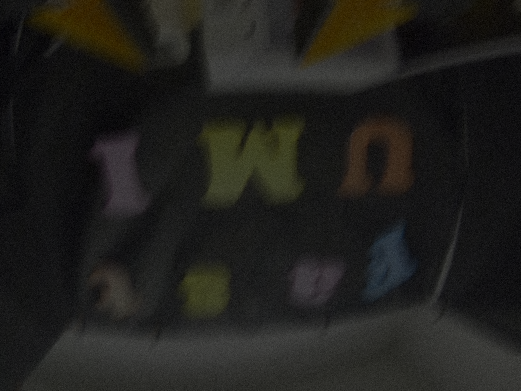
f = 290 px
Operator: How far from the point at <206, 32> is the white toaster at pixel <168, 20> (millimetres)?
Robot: 113 millimeters.
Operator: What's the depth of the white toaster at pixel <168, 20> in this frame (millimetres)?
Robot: 435 millimeters.
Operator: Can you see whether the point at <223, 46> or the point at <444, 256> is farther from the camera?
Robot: The point at <444, 256>.
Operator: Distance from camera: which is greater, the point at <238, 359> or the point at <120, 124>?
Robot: The point at <238, 359>.
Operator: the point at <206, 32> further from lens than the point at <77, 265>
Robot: No.
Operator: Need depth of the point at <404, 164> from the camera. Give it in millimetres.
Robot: 970 millimeters.
